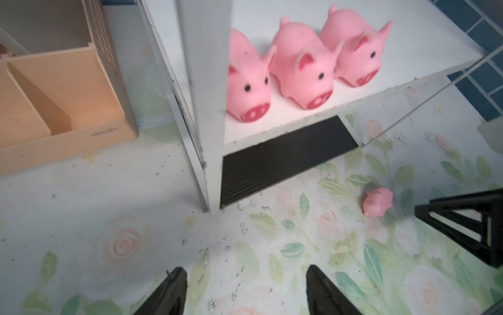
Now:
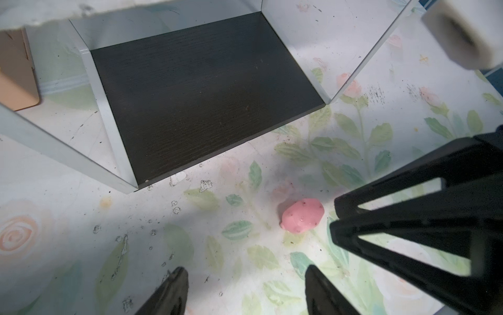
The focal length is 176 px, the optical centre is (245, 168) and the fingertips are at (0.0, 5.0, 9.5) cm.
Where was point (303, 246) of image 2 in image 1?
[345, 267]
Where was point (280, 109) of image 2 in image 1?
[323, 149]
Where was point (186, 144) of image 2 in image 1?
[251, 176]
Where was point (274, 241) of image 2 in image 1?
[322, 261]
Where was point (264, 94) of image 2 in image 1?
[309, 136]
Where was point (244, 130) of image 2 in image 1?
[295, 166]
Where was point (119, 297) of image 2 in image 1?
[205, 299]
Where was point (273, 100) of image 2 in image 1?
[316, 142]
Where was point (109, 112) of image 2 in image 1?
[191, 146]
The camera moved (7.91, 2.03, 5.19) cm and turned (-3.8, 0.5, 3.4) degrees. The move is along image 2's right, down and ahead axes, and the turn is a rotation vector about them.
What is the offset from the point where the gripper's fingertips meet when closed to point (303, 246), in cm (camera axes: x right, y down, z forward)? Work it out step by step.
In image 1: (345, 267)
Lens distortion: small
With the camera's turn undone = (345, 267) rotated by (3.8, -0.5, -3.4) degrees = (345, 246)
Shift in x = 345 - 303 = 42 px
Pixels from centre = 345 - 245 = 100 px
Depth = (focal length * move right - pixels from centre * move ahead) / shift = (176 * 7.91 - 100 * 5.19) / 42 = (1392.16 - 519) / 42 = 873.16 / 42 = 20.8 cm
Right of the camera ≈ 6.8 cm
Down from the camera ≈ 8.6 cm
From the fingertips = (right, down, depth) - fingertips = (6.8, 8.6, 20.8) - (0.0, 5.0, 9.5) = (6.8, 3.6, 11.3) cm
If I closed now, would that point be between the fingertips? no
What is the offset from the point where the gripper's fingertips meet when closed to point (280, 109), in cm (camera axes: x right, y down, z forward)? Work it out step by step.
In image 1: (323, 149)
Lens distortion: small
With the camera's turn undone = (323, 149) rotated by (3.8, -0.5, -3.4) degrees = (320, 133)
Shift in x = 320 - 280 = 40 px
Pixels from centre = 320 - 245 = 75 px
Depth = (focal length * move right - pixels from centre * move ahead) / shift = (176 * 7.91 - 75 * 5.19) / 40 = (1392.16 - 389.25) / 40 = 1002.91 / 40 = 25.1 cm
Right of the camera ≈ 5.0 cm
Down from the camera ≈ -7.9 cm
From the fingertips = (right, down, depth) - fingertips = (5.0, -7.9, 25.1) - (0.0, 5.0, 9.5) = (5.0, -12.9, 15.6) cm
If I closed now, would that point be between the fingertips? no
